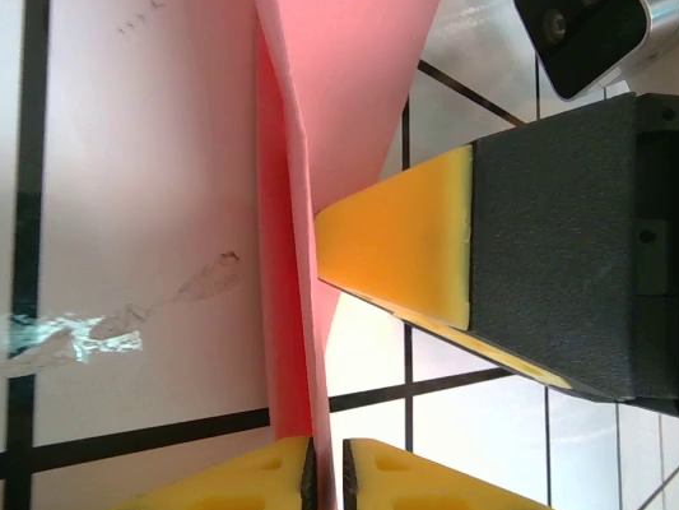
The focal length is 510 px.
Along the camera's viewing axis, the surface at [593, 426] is 25.4 cm out.
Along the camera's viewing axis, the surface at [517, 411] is 19.4 cm out.
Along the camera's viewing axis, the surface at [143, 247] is 9.0 cm out.
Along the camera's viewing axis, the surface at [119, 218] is 8.8 cm out.
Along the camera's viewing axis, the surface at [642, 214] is 10.7 cm out.
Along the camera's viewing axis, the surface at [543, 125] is 9.7 cm out.
